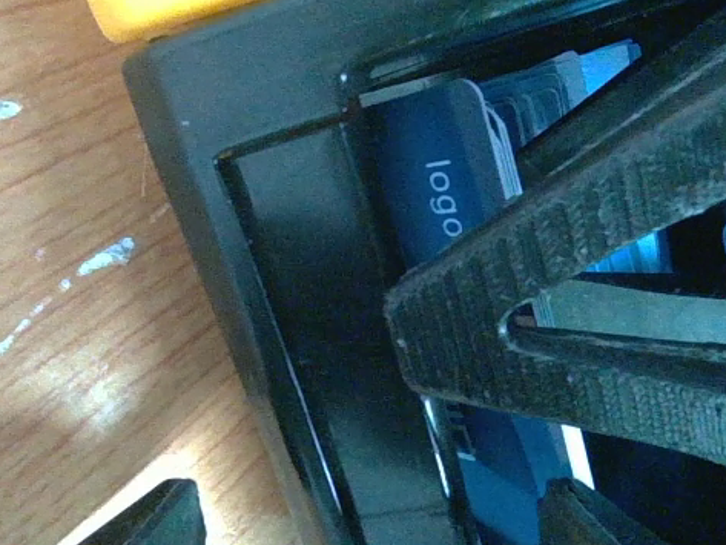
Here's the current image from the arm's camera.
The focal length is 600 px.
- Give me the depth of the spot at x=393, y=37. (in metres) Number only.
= 0.073
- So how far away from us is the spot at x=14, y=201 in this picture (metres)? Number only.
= 0.093
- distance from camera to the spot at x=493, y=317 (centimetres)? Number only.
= 7.3
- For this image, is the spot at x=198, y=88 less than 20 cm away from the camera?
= Yes.
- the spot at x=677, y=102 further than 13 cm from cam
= No.
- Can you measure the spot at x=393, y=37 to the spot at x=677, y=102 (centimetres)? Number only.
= 3.3
